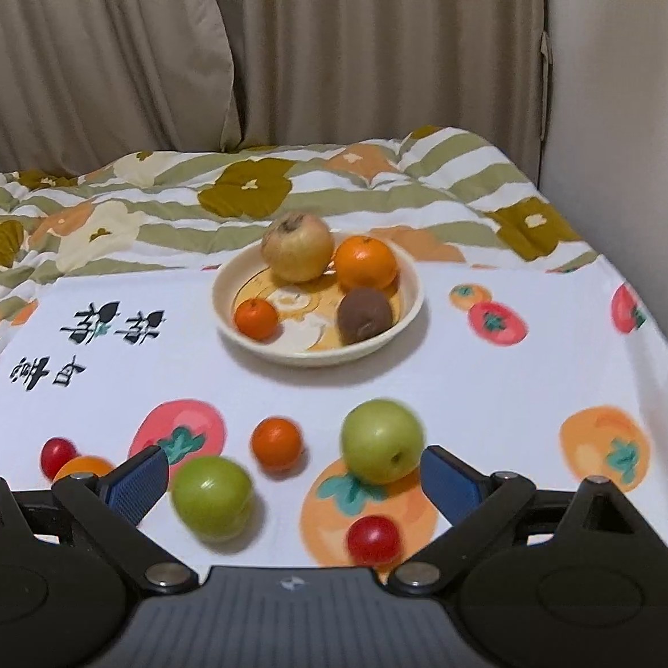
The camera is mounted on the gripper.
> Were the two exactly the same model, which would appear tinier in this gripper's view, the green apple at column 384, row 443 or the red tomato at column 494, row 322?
The red tomato
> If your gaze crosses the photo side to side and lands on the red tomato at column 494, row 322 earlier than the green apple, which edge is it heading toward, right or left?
Left
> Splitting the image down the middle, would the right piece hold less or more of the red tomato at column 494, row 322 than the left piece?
More
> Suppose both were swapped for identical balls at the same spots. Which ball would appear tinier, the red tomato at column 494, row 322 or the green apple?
The red tomato
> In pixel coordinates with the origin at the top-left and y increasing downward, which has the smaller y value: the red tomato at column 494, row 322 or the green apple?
The red tomato
